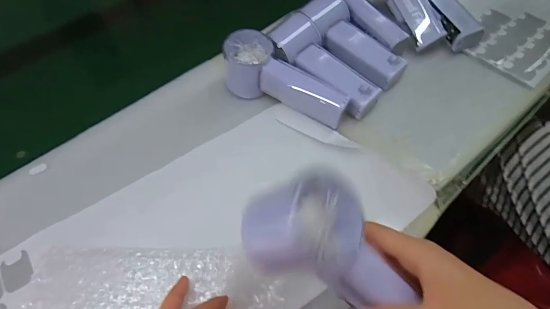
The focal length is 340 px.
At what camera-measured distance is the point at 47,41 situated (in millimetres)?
473

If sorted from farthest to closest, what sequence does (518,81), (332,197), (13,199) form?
1. (518,81)
2. (13,199)
3. (332,197)

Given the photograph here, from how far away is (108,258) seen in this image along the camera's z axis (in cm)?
30.0

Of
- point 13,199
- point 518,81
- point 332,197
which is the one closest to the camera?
point 332,197

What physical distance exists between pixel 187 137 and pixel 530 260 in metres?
0.641

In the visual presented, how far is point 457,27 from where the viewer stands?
0.429 metres

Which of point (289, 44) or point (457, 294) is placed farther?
point (289, 44)

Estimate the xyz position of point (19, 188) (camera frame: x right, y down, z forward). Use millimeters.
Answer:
(-267, 36, 354)

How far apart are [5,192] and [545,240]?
0.748 m

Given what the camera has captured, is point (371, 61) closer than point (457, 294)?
No

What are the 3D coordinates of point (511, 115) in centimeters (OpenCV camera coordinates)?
(27.0, -4.5, 38.8)

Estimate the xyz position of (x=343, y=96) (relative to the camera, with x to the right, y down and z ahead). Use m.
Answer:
(0.073, -0.061, 0.358)

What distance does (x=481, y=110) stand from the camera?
0.402 metres

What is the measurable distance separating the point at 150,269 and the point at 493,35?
50.5 centimetres

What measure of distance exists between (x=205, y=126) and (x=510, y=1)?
0.483 metres

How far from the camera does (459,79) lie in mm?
433

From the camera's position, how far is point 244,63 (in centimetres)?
37.6

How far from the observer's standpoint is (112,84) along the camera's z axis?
0.531 metres

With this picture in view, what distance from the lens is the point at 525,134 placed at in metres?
0.560

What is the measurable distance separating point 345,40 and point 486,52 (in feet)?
0.616

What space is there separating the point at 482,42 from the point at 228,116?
0.349m

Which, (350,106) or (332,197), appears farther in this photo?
(350,106)

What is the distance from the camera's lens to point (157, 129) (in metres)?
0.404
